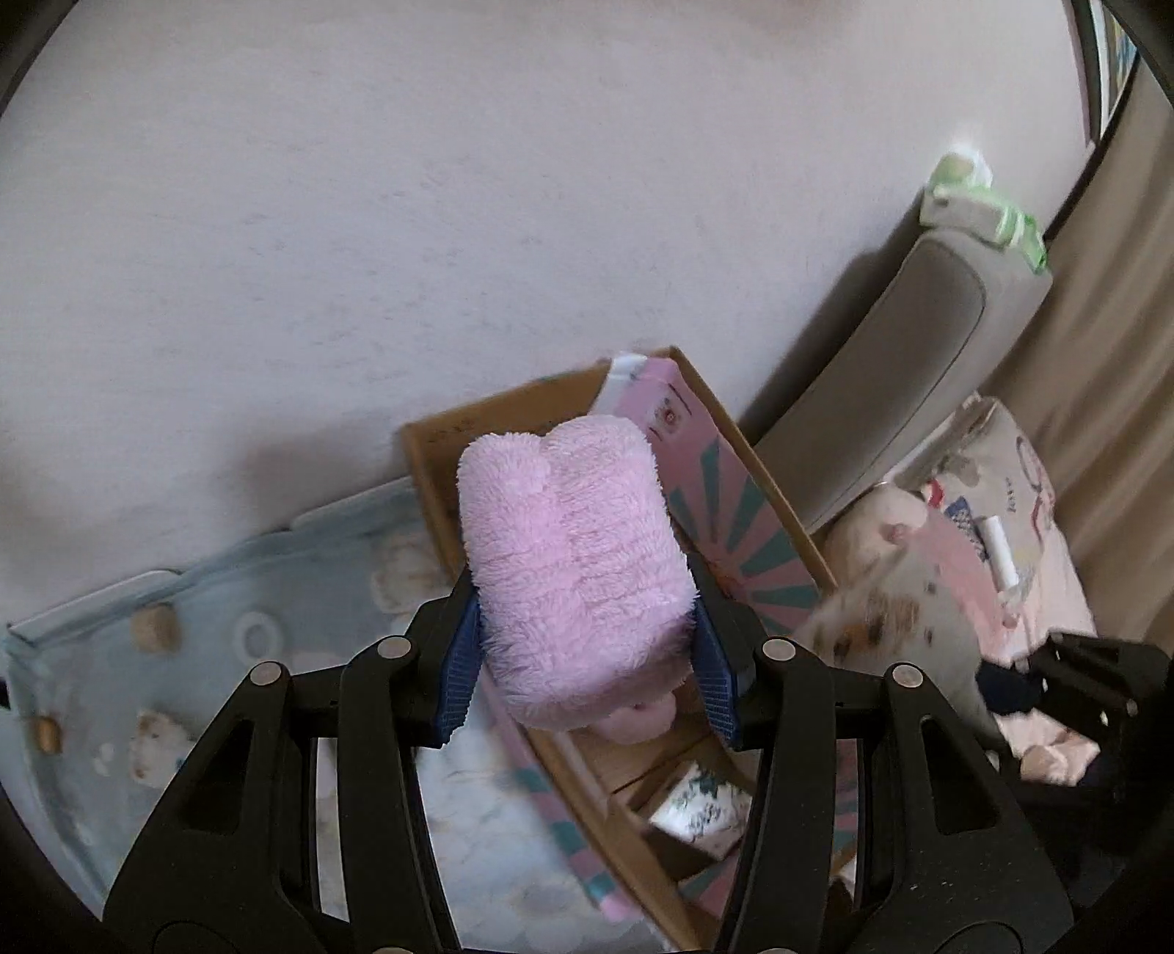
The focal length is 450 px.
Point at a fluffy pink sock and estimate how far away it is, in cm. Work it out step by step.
Location: (573, 565)
Endpoints: (479, 603), (688, 566)
Apparent size = √((688 − 479)² + (603 − 566)²) = 212 px
Real size ≈ 5.0 cm
Depth = focal length × real size ÷ apparent size = 450 × 5.0 ÷ 212 = 10.6 cm
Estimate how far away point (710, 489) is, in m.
0.242
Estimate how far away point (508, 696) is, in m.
0.094
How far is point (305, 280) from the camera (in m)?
0.135
